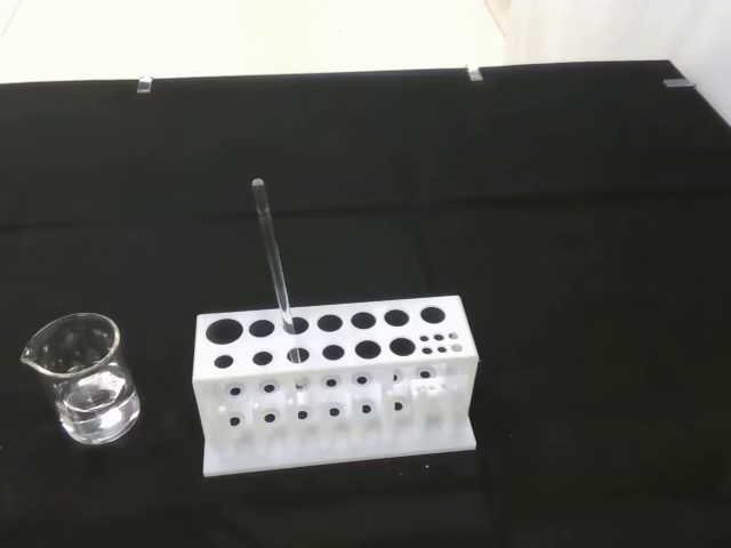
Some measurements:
**Of point (138, 136) and the rack at (337, 383), which has the smaller depth? Format: JSON**
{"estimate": "rack at (337, 383)"}

**Of point (676, 219) and the rod at (275, 260), which has the smaller depth? Format: JSON**
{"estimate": "rod at (275, 260)"}

**Of point (449, 520) and point (707, 120), which has the smaller depth? Format: JSON**
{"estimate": "point (449, 520)"}

**Of point (57, 42) and point (270, 450), which has the smaller depth? Format: JSON**
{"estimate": "point (270, 450)"}

**Q: distance between the rod at (275, 260) and the rack at (337, 383)? (in cm) Format: JSON**
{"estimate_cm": 11.9}

**what is distance of point (592, 183) to the camera
(in cm) Format: JSON**
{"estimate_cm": 89.6}

